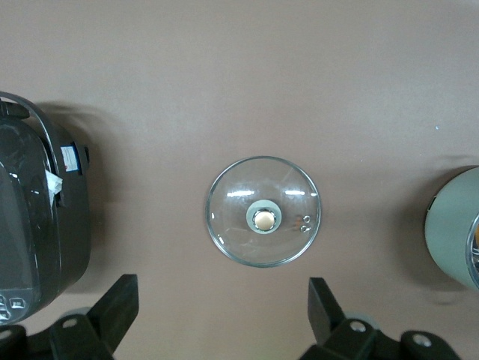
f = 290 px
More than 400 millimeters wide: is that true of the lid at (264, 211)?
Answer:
no
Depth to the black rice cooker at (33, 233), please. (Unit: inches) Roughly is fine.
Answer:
about 18 inches
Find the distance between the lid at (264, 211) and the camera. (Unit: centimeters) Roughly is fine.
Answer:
about 55 centimeters
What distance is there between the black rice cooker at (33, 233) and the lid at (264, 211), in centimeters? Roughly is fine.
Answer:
about 39 centimeters
